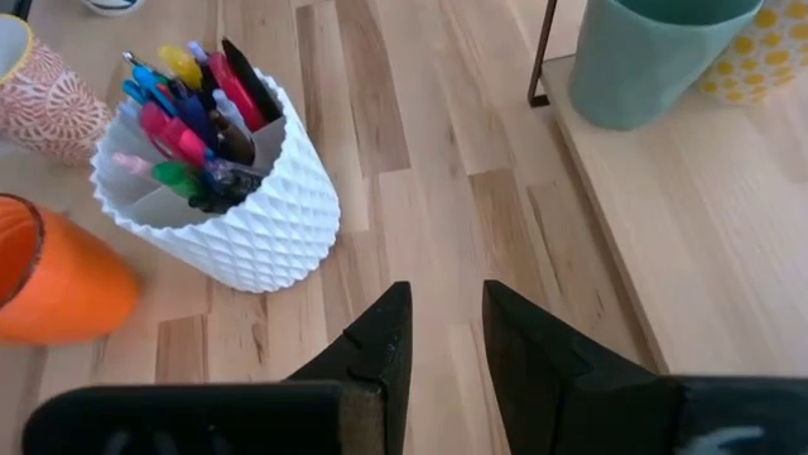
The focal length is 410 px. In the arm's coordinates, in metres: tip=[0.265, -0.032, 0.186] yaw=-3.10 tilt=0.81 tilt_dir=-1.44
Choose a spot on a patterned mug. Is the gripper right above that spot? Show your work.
Patterned mug: at (54, 118)
Spot straight below the gripper: (454, 377)
Gap right in the picture ≈ -0.318 m
Gap up in the picture ≈ 0.193 m
Picture right, in the arm's axes = (cos(yaw), sin(yaw)) = (cos(-3.10), sin(-3.10)) = (-0.999, -0.042)
Picture up, in the arm's axes = (-sin(yaw), cos(yaw)) = (0.042, -0.999)
Move = gap right × picture right + gap up × picture up = -0.318 × (-0.999, -0.042) + 0.193 × (0.042, -0.999) = (0.326, -0.179) m
Target = tip + move = (0.265, -0.032) + (0.326, -0.179) = (0.591, -0.211) m
Distance to move = √(0.326² + (-0.179)²) = 0.372 m
Lined up (within 0.02 m)? 0.372 ≥ 0.02, so no
